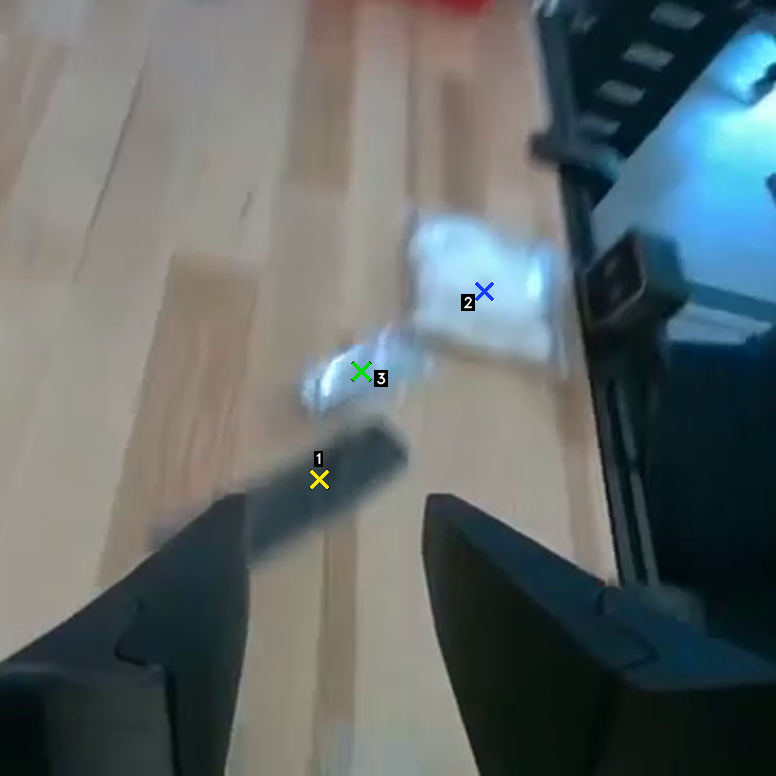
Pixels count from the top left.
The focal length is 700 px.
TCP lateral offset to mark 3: right: 2.7 cm
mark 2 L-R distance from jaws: right: 9.4 cm
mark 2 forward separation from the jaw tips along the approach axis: 26.9 cm
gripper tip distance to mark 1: 21.1 cm
